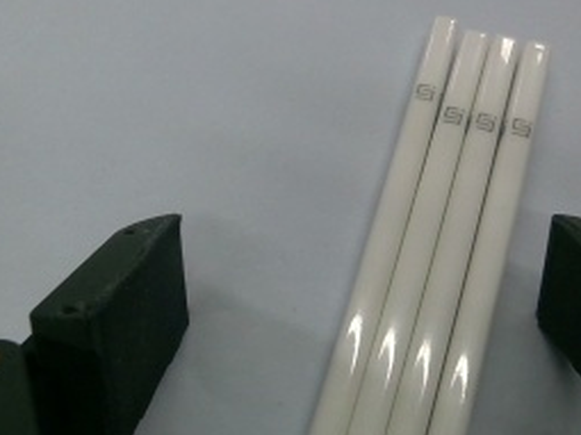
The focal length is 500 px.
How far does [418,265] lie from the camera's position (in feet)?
0.334

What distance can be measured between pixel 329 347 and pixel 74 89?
96 mm

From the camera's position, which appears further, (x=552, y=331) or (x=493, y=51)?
(x=493, y=51)

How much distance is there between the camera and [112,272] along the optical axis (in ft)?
0.228

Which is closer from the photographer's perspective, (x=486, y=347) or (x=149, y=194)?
(x=486, y=347)

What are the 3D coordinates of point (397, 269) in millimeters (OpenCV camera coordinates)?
(22, 11, 102)

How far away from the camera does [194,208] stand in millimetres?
117

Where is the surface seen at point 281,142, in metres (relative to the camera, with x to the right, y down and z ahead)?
(-0.002, -0.019, 0.124)

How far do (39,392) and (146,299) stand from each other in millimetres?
18

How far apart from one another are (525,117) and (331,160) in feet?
0.157

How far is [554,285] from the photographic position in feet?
0.270

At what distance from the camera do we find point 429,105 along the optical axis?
0.391ft

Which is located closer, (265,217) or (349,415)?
(349,415)

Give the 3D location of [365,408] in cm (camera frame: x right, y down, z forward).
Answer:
(1.4, 3.5, 9.1)

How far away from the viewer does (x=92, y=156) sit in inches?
4.94

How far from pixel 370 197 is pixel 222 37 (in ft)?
0.216

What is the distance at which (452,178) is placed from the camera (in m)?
0.111

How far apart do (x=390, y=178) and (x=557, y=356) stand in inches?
1.98

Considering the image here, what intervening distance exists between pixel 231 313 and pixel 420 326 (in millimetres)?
39

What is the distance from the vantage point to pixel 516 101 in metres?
0.118

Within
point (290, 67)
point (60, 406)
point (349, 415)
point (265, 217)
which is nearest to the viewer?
point (60, 406)

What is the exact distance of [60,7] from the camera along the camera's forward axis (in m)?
0.152

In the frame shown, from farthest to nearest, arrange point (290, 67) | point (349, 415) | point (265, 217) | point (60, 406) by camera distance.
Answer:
1. point (290, 67)
2. point (265, 217)
3. point (349, 415)
4. point (60, 406)
